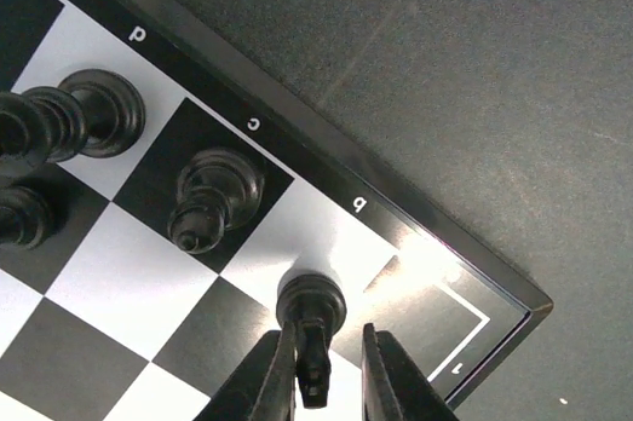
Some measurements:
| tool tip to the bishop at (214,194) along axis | 1.1 cm. |
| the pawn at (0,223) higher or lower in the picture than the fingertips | Higher. |
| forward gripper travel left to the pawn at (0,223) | 1.4 cm. |
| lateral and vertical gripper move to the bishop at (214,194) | 2.3 cm left, then 3.0 cm up. |
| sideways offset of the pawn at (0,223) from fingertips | 7.0 cm left. |
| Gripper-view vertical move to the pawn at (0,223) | Up. |
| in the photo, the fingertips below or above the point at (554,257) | Below. |
